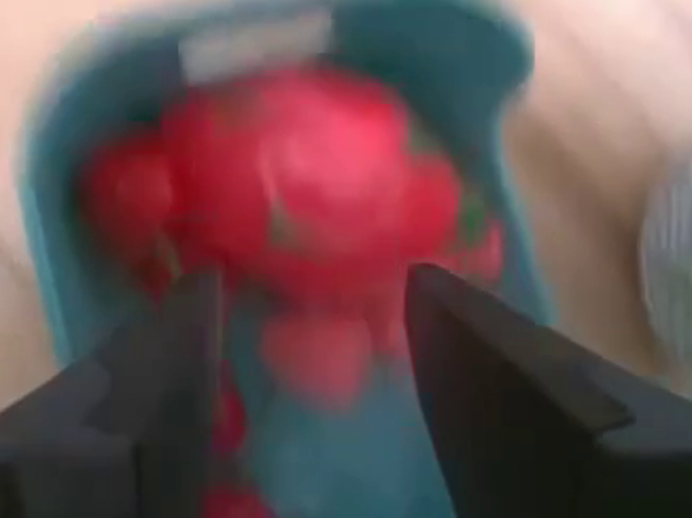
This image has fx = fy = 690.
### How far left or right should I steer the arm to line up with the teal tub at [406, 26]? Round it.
2 centimetres right

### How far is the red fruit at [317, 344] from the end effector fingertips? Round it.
Roughly 5 centimetres

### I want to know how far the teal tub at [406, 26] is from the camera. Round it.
Roughly 14 centimetres

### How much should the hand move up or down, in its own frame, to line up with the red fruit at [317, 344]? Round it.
4 centimetres down

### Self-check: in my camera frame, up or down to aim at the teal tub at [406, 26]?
Up

